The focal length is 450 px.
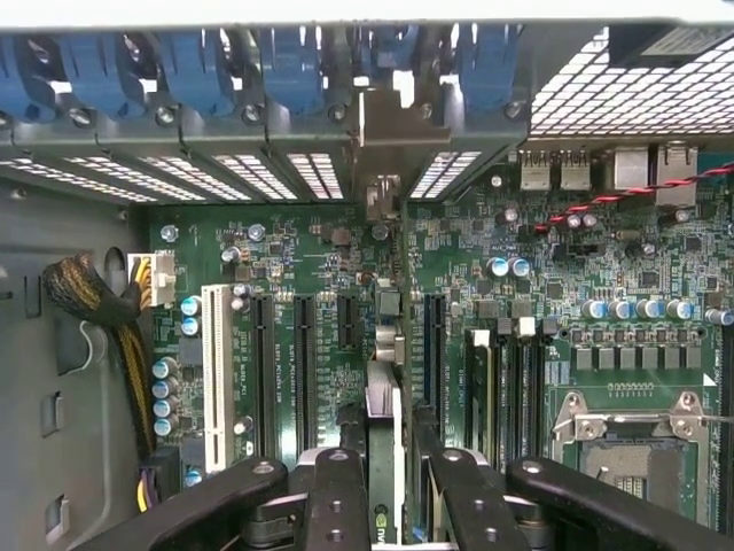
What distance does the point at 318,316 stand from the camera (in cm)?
21.6

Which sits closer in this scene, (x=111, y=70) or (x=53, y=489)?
(x=111, y=70)

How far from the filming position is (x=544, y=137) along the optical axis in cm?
17.7

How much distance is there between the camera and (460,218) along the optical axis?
0.215m

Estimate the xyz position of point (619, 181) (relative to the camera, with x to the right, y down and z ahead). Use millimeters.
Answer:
(106, -41, 186)

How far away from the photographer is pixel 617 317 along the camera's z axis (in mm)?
210

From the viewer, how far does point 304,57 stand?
0.302 feet

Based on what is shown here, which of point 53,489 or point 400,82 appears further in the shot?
point 53,489

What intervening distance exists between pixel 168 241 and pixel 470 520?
187 millimetres

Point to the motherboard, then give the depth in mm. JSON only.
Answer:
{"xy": [286, 247], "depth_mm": 215}

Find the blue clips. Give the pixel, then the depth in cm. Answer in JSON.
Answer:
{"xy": [293, 63], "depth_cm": 9.1}

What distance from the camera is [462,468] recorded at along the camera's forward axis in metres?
0.100

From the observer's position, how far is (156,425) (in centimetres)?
21.0

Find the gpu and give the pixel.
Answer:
[383,334]

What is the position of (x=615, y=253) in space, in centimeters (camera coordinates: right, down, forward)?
(11.9, -1.3, 21.5)

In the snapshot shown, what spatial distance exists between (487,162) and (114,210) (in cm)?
16.0

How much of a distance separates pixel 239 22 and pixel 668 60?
7.9cm

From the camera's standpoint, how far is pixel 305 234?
8.47 inches

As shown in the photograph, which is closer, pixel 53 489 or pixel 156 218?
pixel 53 489

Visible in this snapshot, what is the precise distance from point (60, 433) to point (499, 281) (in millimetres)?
192
